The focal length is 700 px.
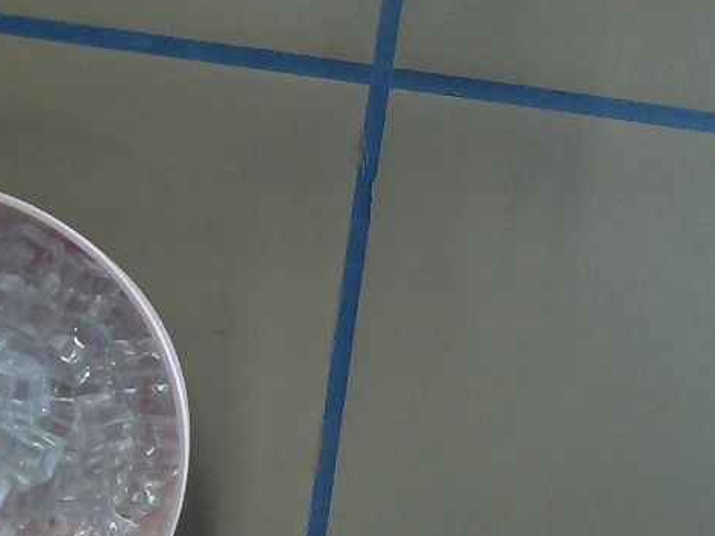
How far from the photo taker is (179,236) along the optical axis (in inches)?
14.08

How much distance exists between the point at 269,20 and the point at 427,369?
19.4cm

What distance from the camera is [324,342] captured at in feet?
1.179

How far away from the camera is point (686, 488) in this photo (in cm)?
36.3

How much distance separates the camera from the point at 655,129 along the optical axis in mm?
361

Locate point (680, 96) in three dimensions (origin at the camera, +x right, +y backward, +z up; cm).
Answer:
(16.3, -36.1, 8.6)

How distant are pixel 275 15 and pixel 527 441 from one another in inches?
9.91

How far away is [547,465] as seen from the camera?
0.362 m

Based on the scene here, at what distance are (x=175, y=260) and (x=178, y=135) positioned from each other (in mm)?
63

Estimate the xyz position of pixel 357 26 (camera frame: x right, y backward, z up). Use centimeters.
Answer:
(0.0, -35.8, 12.1)

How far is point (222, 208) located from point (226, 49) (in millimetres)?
80

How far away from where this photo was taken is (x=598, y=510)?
0.363 metres

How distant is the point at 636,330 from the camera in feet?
1.187

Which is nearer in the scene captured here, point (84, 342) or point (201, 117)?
point (84, 342)

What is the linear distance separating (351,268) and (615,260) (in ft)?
0.443

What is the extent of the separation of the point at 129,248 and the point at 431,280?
0.509 ft

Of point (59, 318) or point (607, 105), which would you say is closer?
point (59, 318)

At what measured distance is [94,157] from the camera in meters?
0.357

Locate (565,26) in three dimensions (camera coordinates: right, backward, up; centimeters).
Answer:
(10.4, -36.0, 12.1)

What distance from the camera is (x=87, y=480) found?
12.02 inches

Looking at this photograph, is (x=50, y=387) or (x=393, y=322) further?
(x=393, y=322)
